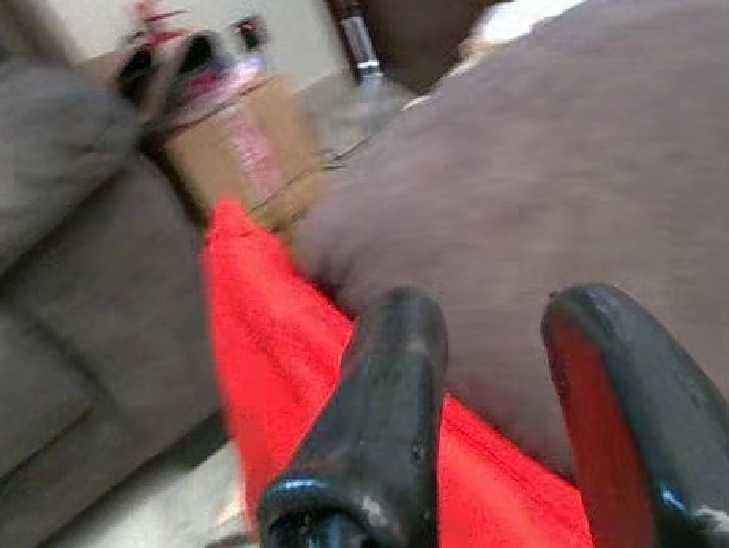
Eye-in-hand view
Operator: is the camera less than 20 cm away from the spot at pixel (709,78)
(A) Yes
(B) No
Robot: B
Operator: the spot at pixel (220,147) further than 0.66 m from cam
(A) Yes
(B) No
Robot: A
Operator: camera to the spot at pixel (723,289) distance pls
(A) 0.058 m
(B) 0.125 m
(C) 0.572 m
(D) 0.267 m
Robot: D
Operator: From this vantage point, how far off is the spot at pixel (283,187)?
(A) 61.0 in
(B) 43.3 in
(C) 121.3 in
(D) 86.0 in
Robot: B
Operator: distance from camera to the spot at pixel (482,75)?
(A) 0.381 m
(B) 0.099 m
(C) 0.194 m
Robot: A
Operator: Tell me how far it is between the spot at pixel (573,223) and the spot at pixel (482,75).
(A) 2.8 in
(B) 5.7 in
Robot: B
